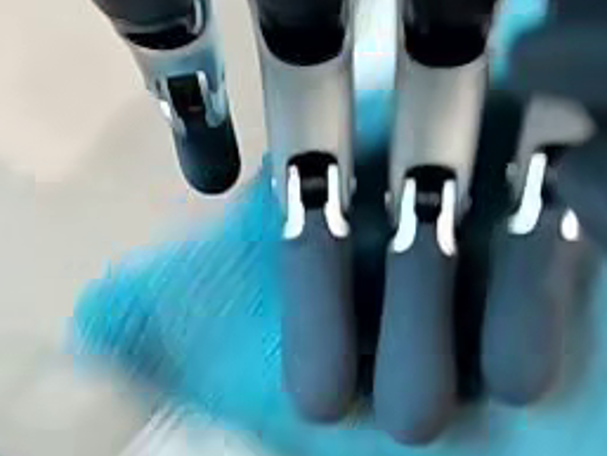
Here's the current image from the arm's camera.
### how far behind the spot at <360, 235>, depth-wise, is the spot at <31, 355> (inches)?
3.5

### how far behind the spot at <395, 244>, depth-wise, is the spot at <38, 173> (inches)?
3.9

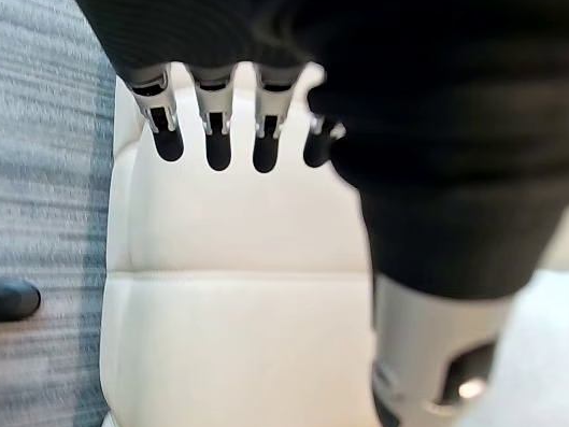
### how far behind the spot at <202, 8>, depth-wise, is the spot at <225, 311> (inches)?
9.4

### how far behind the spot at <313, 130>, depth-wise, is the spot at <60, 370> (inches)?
16.1

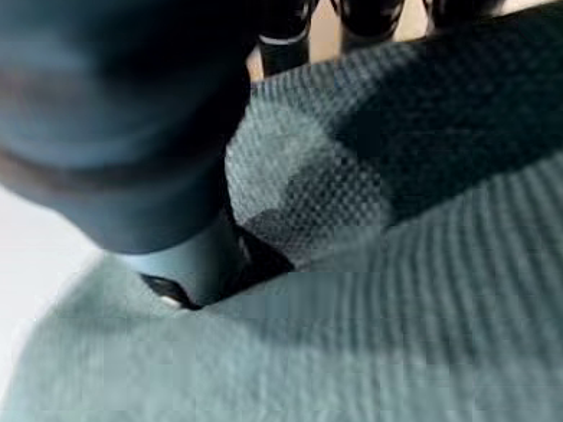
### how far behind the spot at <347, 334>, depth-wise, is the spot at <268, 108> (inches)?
1.0

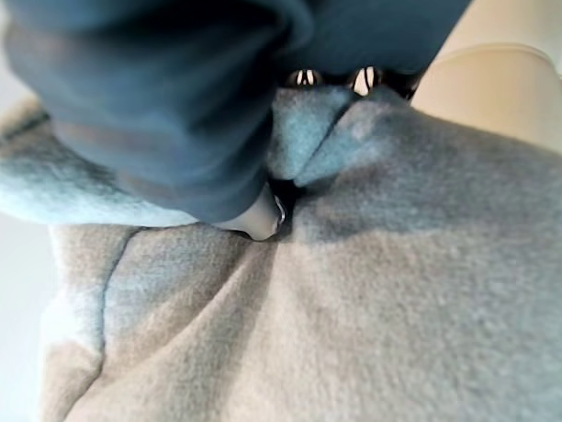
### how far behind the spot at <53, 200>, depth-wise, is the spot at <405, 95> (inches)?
1.4

